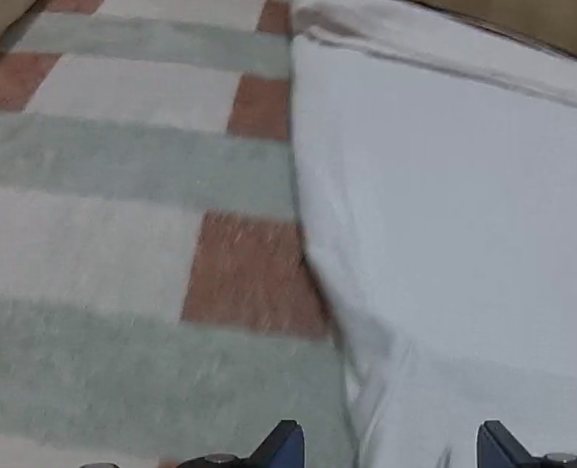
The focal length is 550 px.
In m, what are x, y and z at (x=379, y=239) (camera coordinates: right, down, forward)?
(0.049, 0.003, 0.297)

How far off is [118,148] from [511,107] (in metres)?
0.304

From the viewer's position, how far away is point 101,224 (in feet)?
0.924

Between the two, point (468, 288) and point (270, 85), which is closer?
point (468, 288)

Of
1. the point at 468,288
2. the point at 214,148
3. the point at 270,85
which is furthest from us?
the point at 270,85

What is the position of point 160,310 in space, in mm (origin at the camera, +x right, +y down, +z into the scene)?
(-61, 35, 255)

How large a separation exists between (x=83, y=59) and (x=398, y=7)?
0.257m

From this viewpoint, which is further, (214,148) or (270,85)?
(270,85)

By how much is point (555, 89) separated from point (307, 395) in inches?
14.84

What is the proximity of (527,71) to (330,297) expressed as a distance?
32.8 cm

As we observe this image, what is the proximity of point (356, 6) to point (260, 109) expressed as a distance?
0.136m

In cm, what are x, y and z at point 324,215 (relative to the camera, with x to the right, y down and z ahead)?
(1.9, -1.0, 29.7)

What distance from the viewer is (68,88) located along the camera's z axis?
35.1 centimetres

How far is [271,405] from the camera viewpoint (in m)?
0.233

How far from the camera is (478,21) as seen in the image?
531 millimetres

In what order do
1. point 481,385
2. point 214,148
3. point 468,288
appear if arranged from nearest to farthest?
point 481,385
point 468,288
point 214,148

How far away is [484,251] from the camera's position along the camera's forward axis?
0.305m

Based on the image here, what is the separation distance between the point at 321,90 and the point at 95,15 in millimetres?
206

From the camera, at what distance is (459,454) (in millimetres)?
217

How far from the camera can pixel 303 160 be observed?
0.326 metres

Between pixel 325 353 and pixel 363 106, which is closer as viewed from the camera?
pixel 325 353

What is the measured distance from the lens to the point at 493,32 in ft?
1.713

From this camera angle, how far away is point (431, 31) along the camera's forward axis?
0.446 m
